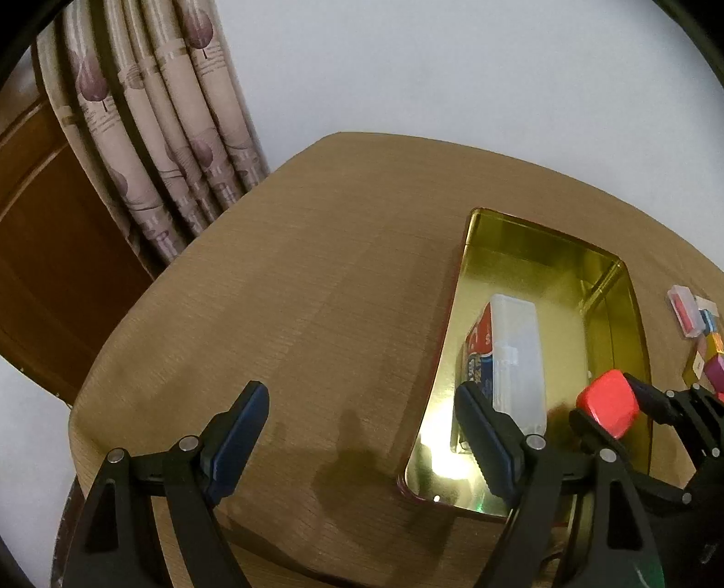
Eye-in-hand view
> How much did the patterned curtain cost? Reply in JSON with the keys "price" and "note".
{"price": null, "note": "The photo can't show what the curtain cost."}
> Give me the direct distance from the tin @ (547, 236) to the patterned curtain @ (156, 134). Answer in a sentence.
As the crow flies, the tin @ (547, 236) to the patterned curtain @ (156, 134) is 761 mm.
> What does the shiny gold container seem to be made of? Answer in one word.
Metal
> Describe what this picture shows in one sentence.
Black gripper arms reach over a table with a brown cover, where one holds a red object over an open shiny container with boxes inside, near a curtain and a pale wall.
> What's the z-distance of the tin @ (547, 236) from the camera? Answer in a sentence.
Relative to the camera, the tin @ (547, 236) sits at a depth of 222 mm.
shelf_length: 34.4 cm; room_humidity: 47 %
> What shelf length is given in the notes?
The shelf length is given as 34.4 cm.
